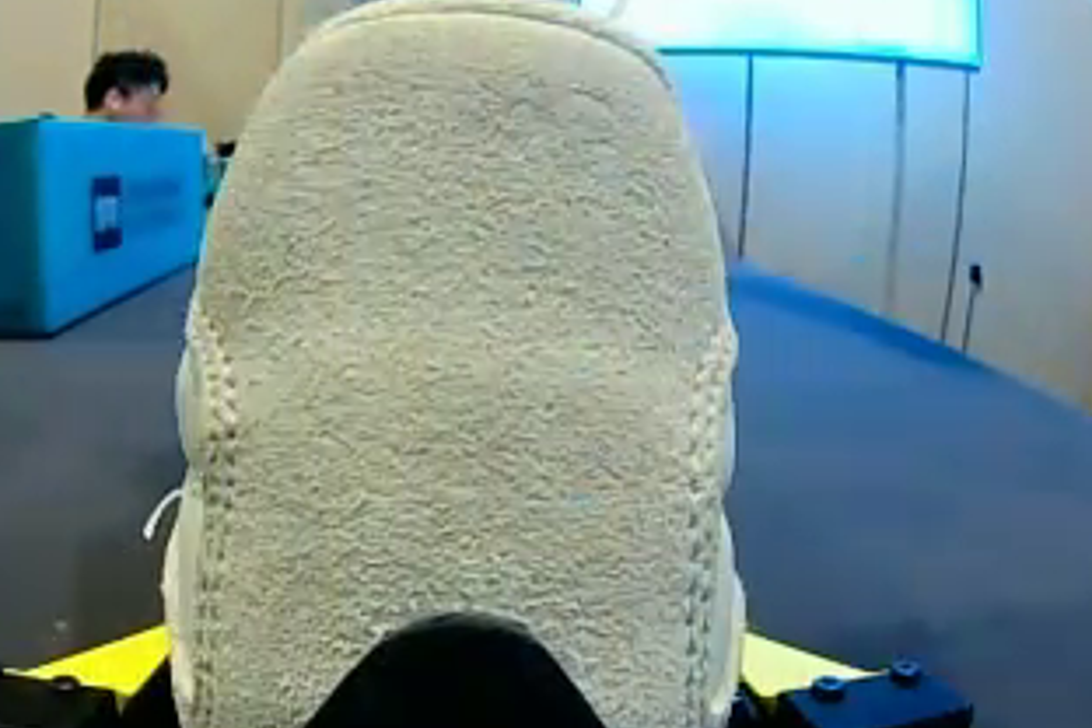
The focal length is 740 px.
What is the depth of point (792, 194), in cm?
206.4
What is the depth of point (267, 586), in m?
0.080
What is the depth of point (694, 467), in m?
0.085
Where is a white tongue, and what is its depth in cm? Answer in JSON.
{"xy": [453, 383], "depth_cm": 8.4}
